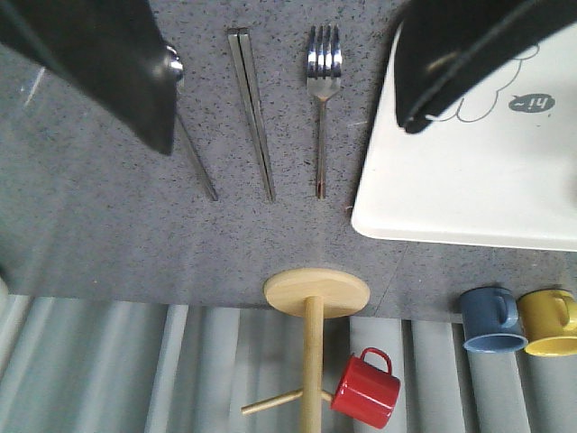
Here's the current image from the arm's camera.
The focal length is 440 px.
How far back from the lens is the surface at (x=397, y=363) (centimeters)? Approximately 67.6 cm.
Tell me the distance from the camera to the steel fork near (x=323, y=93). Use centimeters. Somewhere near 33.1 cm.
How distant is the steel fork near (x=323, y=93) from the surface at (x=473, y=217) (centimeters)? Looks like 22.1 cm.
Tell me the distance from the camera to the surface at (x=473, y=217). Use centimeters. Somewhere near 45.3 cm.
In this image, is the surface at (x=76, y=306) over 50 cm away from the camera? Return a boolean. True
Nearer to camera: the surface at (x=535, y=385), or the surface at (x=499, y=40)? The surface at (x=499, y=40) sits closer.
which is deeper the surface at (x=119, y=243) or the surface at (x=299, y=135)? The surface at (x=119, y=243) is further.
